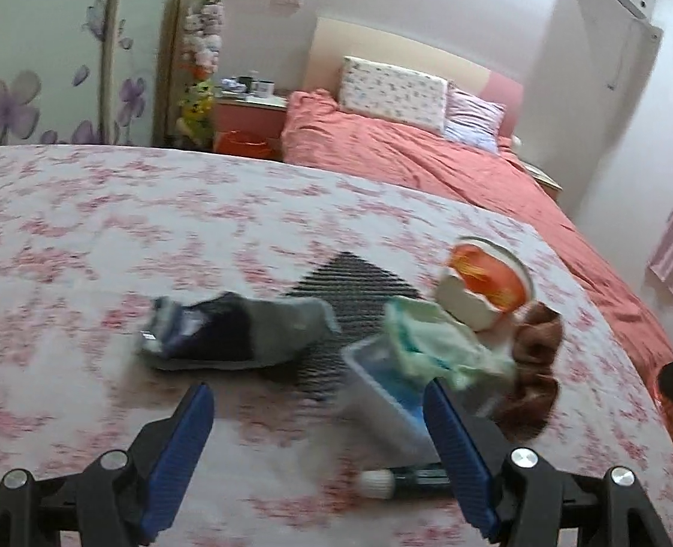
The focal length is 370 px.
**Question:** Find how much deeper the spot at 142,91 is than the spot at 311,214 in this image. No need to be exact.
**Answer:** About 1.30 m.

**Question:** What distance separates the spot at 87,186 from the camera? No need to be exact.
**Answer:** About 0.31 m.

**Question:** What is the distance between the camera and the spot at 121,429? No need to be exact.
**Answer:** About 0.15 m.

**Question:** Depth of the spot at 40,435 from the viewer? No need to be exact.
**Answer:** About 0.13 m.

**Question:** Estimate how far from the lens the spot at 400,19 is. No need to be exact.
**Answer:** About 1.90 m.

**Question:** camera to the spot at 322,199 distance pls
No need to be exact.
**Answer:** About 0.40 m.

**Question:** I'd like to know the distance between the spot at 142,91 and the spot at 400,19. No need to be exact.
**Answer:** About 1.60 m.

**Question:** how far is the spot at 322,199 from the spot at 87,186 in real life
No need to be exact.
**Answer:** About 0.26 m.

